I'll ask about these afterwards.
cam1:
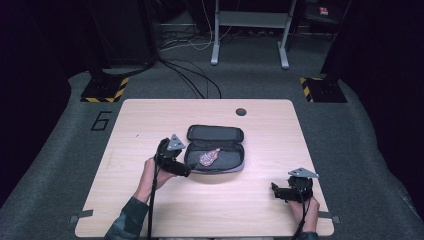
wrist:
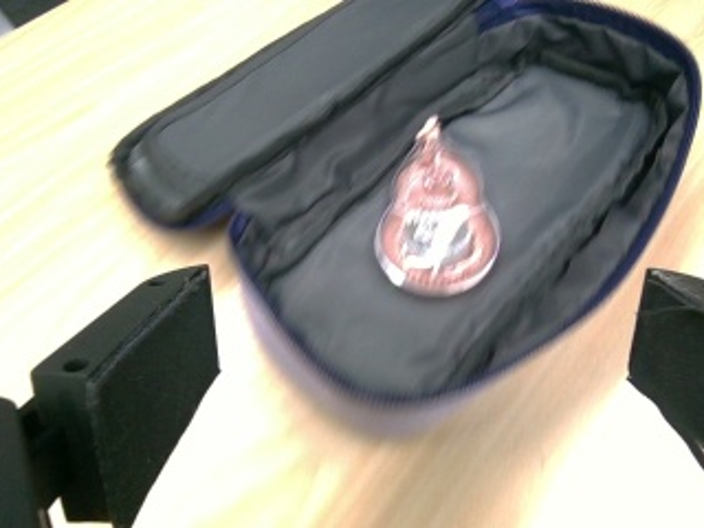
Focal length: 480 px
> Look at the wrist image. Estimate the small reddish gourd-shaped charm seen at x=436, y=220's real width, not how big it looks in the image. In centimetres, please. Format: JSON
{"value_cm": 5.2}
